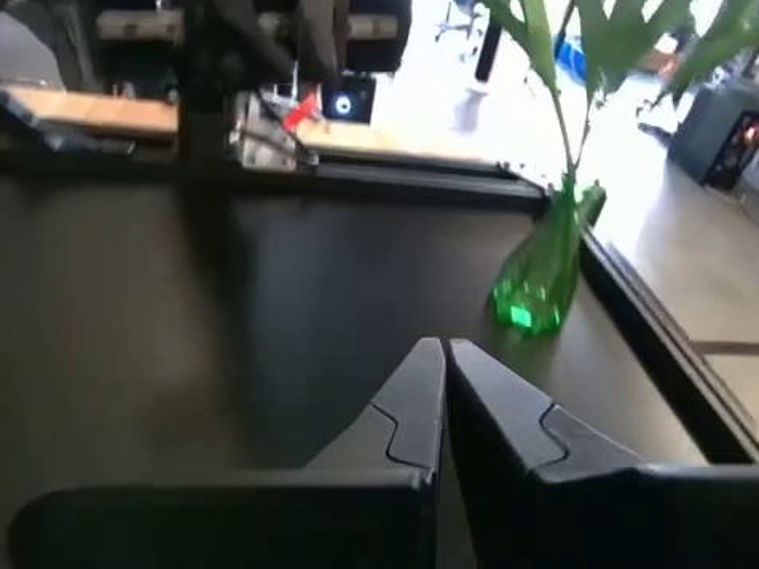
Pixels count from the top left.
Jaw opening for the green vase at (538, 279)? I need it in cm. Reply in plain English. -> Just about 4.7 centimetres.
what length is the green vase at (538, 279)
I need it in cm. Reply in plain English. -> About 11.8 centimetres.
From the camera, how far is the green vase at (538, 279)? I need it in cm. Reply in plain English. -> Estimated at 40.5 centimetres.
